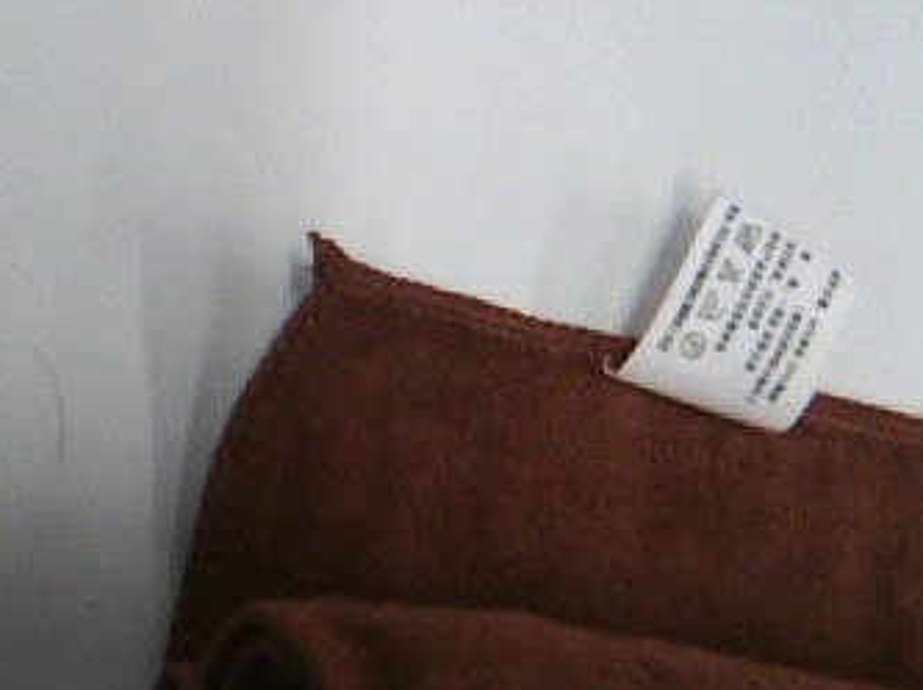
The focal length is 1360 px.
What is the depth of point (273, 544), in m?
0.175
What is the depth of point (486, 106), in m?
0.196
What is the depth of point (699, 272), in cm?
19.4
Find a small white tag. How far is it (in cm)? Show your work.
Location: (735, 345)
Edges: (700, 406), (797, 242)
Size in pixels = √((797 - 700)² + (406 - 242)²) = 191 px
Real size ≈ 2.8 cm
Depth = focal length × real size / size in pixels = 1360 × 2.8 / 191 = 19.9 cm
